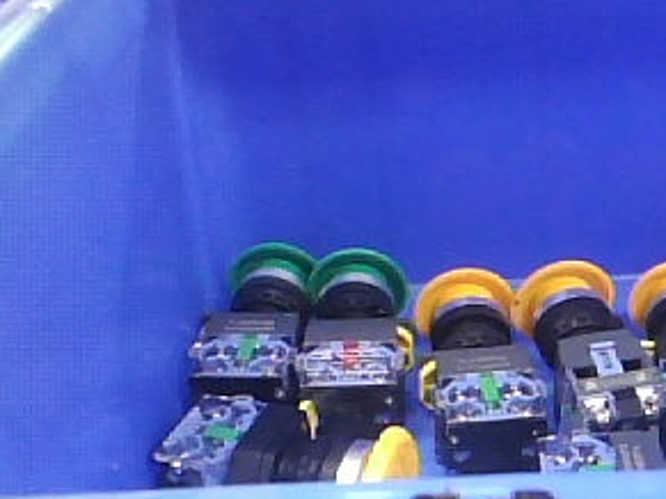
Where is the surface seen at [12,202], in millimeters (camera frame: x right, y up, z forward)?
(-74, 11, 280)

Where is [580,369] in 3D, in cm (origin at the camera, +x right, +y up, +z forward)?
(8.0, -3.9, 35.9)

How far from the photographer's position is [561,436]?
0.346 metres

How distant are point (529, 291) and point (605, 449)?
8.2 centimetres

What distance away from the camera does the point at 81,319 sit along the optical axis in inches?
12.33

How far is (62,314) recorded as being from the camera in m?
0.302

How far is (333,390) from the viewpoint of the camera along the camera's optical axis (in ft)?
1.206

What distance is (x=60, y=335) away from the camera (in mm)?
299

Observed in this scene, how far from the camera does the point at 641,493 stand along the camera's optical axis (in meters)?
0.132

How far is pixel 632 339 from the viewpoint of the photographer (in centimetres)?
36.5

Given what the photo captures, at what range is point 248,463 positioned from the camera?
13.36 inches

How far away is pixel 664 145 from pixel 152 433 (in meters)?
0.216

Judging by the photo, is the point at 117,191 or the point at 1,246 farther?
the point at 117,191

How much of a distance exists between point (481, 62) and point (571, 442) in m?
0.150

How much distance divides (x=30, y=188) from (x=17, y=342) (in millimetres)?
39

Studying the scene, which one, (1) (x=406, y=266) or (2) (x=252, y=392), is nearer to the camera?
(2) (x=252, y=392)

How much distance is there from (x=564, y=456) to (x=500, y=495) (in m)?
0.217

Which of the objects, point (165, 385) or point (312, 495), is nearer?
point (312, 495)

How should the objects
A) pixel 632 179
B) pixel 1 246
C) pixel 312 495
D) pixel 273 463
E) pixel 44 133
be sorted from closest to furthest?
pixel 312 495 < pixel 1 246 < pixel 44 133 < pixel 273 463 < pixel 632 179

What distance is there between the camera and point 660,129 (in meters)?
0.420

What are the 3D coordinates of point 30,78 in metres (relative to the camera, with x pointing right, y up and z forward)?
(-0.074, 0.042, 0.297)

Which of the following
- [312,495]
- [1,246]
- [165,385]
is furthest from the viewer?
[165,385]

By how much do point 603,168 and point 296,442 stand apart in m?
0.168
